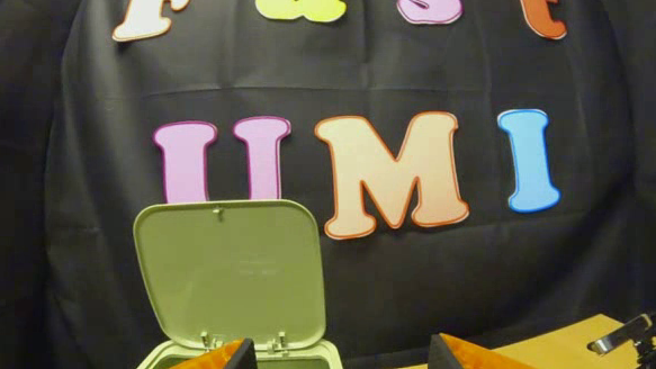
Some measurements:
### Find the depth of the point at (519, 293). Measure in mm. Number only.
780

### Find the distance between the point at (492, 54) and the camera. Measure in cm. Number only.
77.8

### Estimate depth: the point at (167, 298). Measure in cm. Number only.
33.2

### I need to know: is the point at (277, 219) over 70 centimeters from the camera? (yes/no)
No.

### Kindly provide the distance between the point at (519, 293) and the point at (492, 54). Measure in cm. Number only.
69.8

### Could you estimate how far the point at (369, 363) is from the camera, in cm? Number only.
76.3

